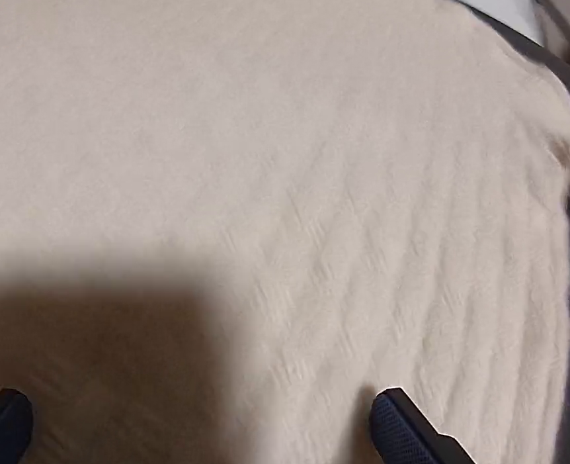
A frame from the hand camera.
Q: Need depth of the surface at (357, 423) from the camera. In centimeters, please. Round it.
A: approx. 12cm
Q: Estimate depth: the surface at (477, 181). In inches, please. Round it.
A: approx. 8in
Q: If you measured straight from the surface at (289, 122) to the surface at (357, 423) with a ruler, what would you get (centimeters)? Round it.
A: approx. 14cm
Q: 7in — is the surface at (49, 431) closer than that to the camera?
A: yep
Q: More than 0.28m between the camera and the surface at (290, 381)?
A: nope
